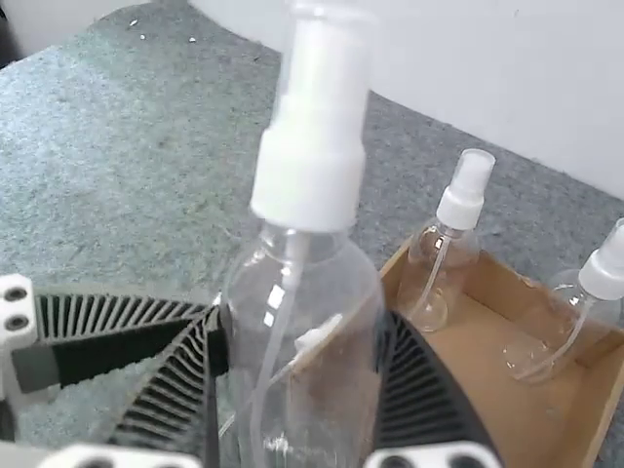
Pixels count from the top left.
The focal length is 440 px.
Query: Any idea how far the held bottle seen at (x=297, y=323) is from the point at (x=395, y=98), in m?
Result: 0.510
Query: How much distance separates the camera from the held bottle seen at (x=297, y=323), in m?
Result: 0.117
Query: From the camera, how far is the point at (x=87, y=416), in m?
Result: 0.311
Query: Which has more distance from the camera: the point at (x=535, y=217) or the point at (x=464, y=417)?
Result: point at (x=535, y=217)
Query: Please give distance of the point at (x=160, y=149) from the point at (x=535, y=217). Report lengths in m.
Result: 0.416
